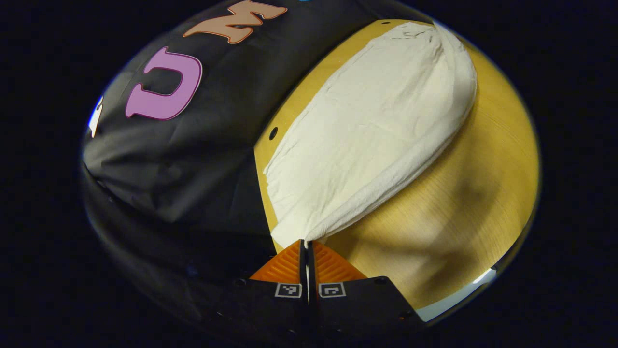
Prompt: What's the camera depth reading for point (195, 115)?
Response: 36.0 cm.

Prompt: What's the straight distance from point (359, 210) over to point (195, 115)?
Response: 53.4 cm.

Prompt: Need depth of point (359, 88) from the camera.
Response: 22.9 cm.

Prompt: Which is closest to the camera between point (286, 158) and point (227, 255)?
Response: Point (286, 158).

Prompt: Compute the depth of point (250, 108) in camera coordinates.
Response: 45.6 cm.

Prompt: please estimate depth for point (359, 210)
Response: 14.3 cm.

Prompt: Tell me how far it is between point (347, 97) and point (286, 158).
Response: 19.7 cm.

